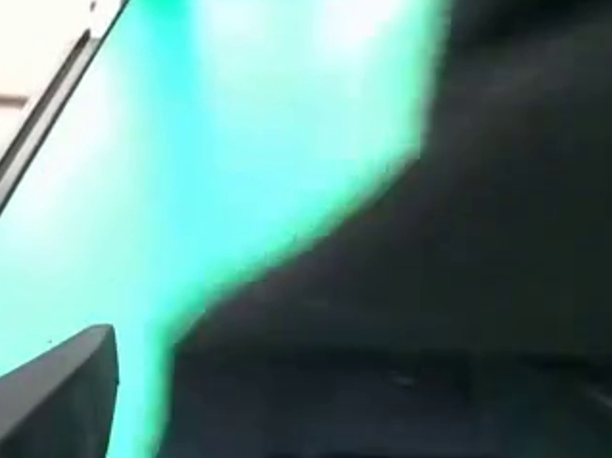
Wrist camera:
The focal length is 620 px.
Q1. Which one's further back, the point at 112,138 or the point at 133,223? Reply in plain English.
A1. Probably the point at 112,138.

Q2. What is the distance between the camera and the point at 158,2? Reply in plain English.
A2. About 380 mm from the camera.

Q3. From where this photo was taken, how far away is the point at 165,305? Reply in plain English.
A3. Depth: 217 mm.

Q4. Roughly how far is the point at 102,102 from the point at 112,138 in the actual scene? Reply in plain English.
A4. Somewhere around 32 mm.

Q5. So how far away from us is the point at 609,420 in this picture? Reply in plain English.
A5. Approximately 77 mm.

Q6. Quick check: how far is the point at 609,420 from the point at 64,376? Reply in plain English.
A6. ~68 mm

Q7. Determine whether the point at 64,376 is positioned farther from the camera than the point at 102,102. True or false?
A7. false

